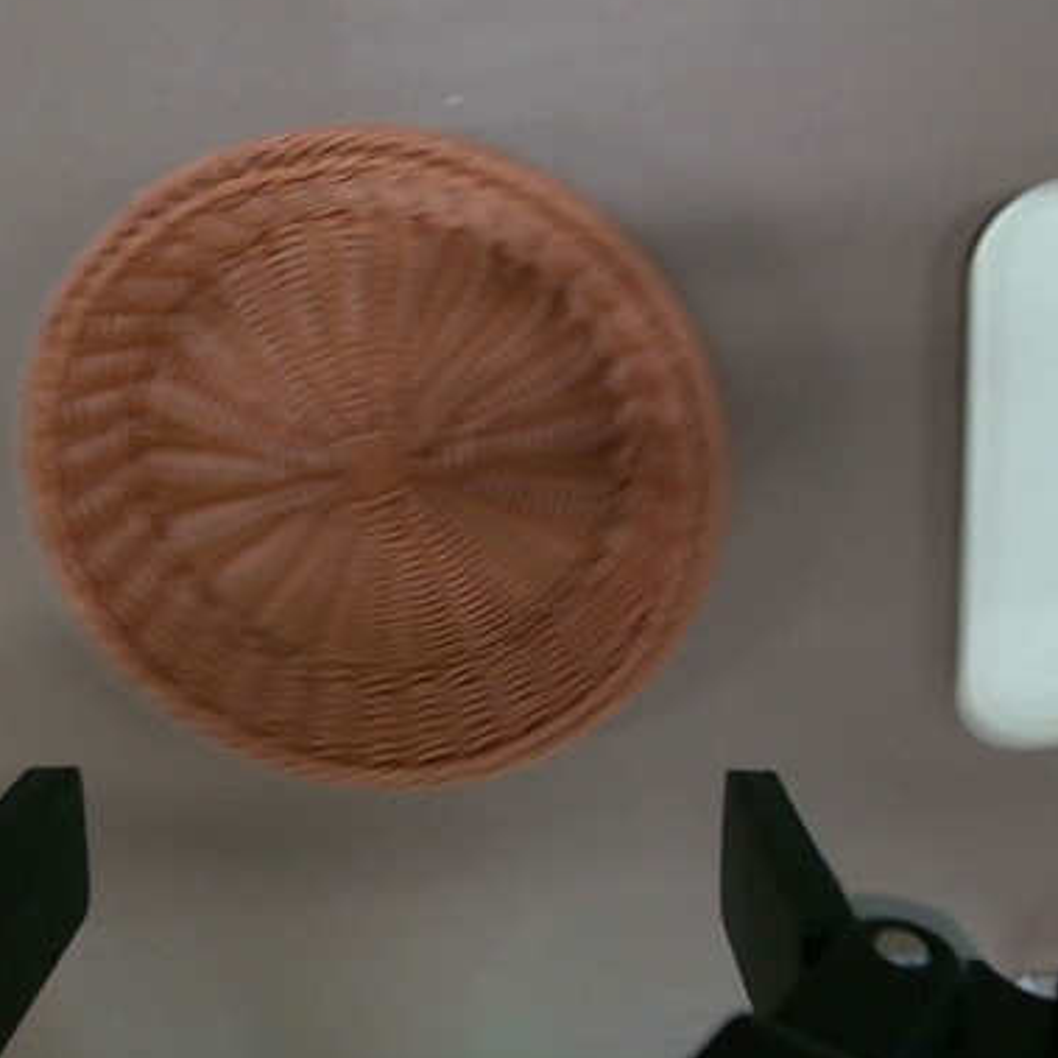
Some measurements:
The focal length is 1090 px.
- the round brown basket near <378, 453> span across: 28.7 centimeters
